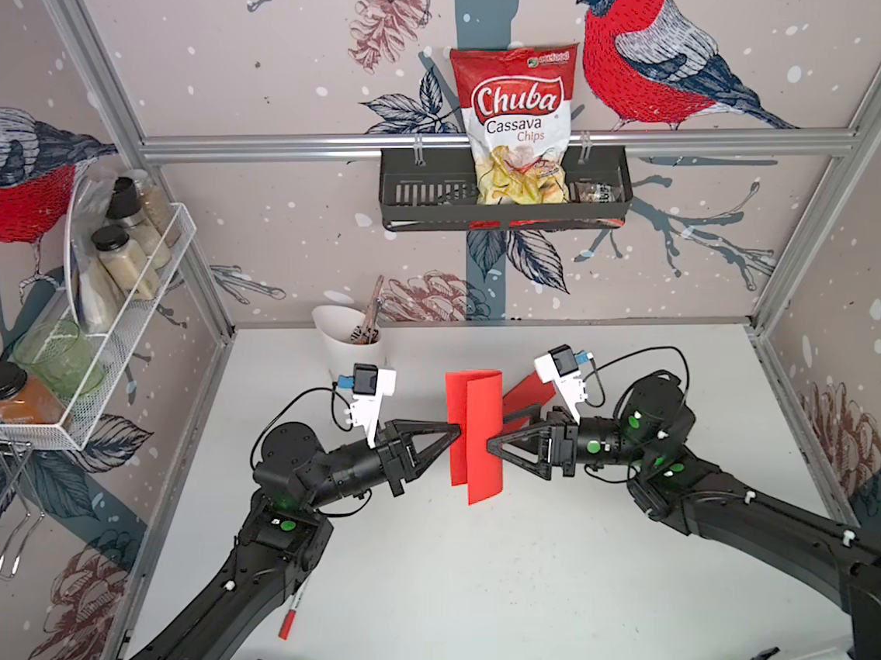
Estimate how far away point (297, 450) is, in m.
0.57
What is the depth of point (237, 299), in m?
1.23
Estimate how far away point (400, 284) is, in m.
1.22
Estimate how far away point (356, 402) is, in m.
0.64
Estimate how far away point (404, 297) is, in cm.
123.8
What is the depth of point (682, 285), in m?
1.24
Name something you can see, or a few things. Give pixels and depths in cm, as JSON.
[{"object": "wooden utensil in cup", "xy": [362, 334], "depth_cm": 111.1}]
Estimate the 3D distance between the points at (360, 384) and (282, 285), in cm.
67.1
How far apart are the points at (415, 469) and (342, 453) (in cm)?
8.6
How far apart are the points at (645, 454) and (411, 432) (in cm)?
26.5
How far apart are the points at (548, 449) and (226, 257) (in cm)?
84.7
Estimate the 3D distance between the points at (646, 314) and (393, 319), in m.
0.57
